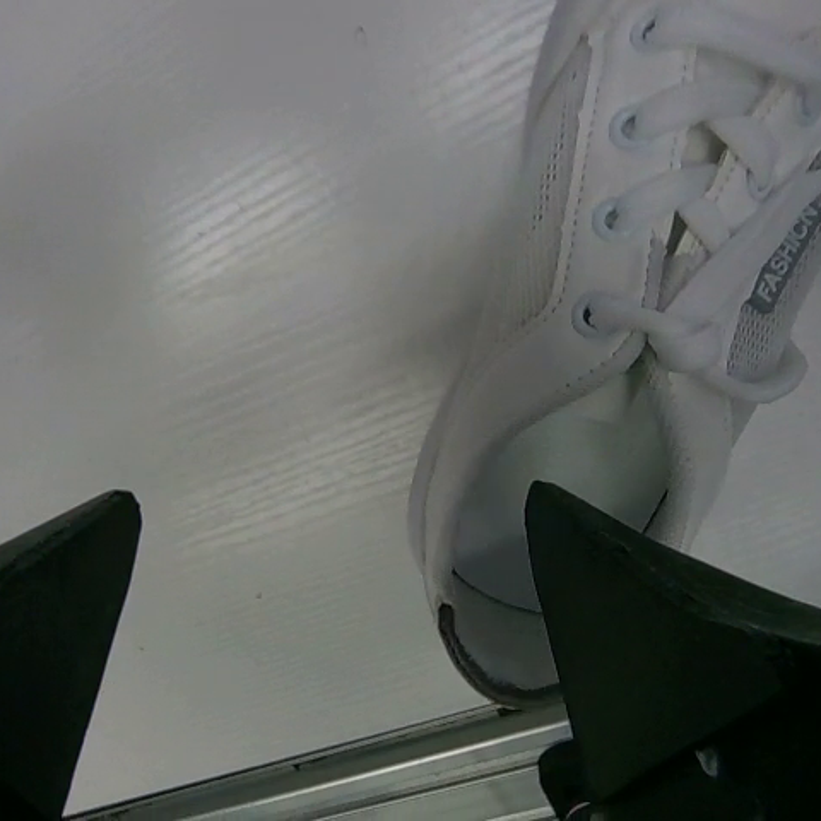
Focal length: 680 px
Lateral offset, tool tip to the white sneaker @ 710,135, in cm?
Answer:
8.0 centimetres right, approximately.
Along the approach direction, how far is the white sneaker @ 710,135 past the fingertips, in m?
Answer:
0.053 metres in the pointing direction.
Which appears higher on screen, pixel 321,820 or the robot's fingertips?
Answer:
In the image, the robot's fingertips appear higher than pixel 321,820.
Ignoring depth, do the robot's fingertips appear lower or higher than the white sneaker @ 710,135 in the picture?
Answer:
The robot's fingertips are lower in the picture.
